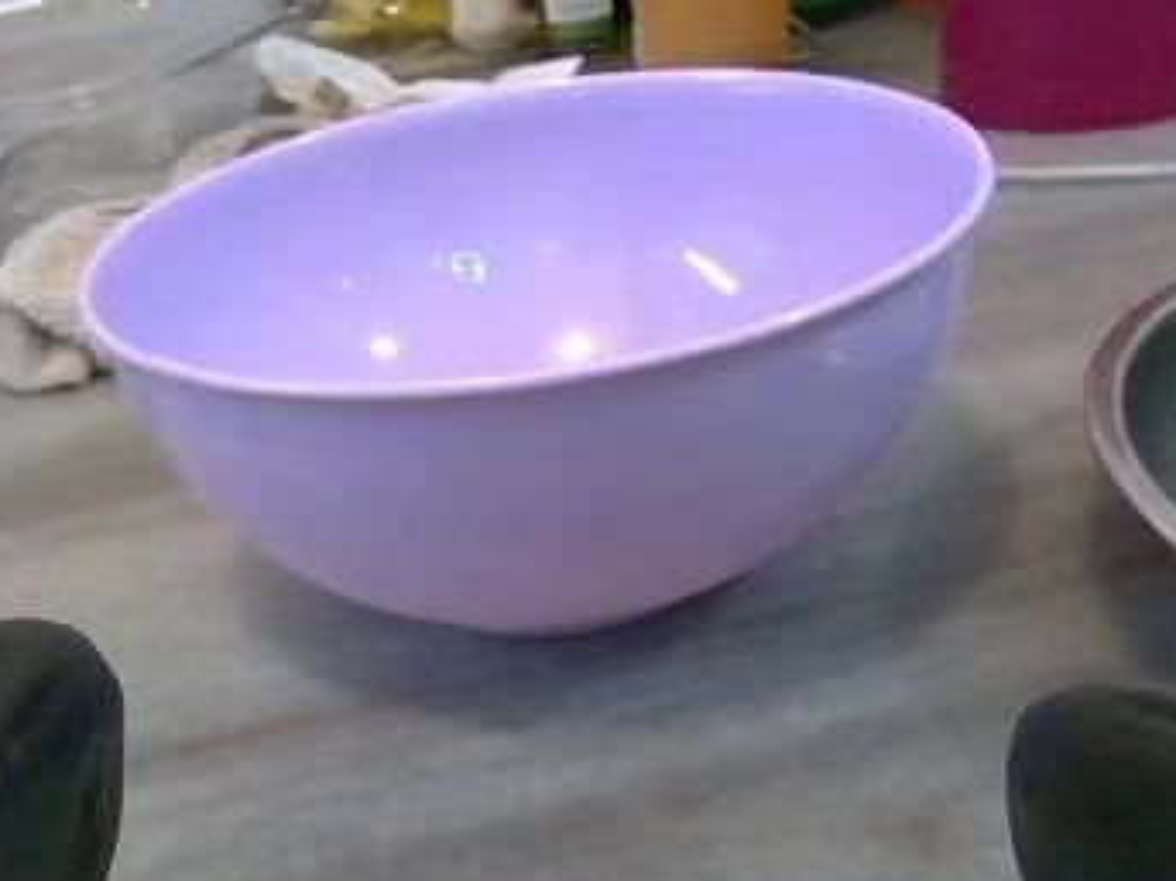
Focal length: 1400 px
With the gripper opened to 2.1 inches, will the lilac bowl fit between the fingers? No.
